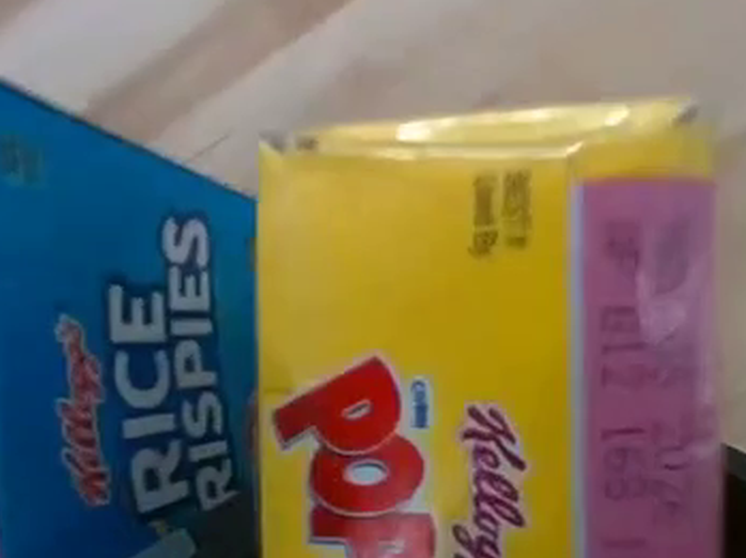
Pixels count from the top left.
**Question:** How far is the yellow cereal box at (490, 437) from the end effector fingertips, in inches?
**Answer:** ~1.9 inches

